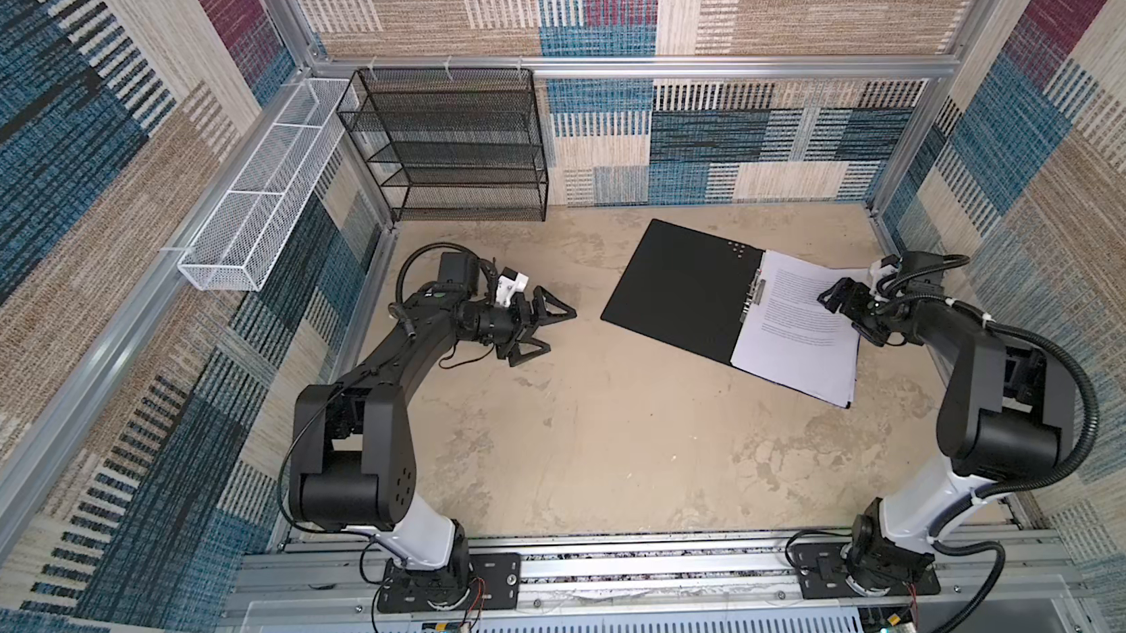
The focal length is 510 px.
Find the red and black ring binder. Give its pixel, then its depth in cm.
(703, 270), 111.9 cm
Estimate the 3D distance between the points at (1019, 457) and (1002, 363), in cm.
8.6
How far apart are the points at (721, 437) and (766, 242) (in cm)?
47.2
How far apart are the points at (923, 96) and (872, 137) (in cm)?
12.4
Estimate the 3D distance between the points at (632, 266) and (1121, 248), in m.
0.771
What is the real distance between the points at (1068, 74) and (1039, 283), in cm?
31.1
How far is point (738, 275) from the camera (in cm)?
111.3
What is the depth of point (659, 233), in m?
1.193
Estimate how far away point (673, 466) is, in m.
0.862
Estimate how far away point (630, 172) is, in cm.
119.8
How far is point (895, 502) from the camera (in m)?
0.640
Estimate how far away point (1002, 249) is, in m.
0.879
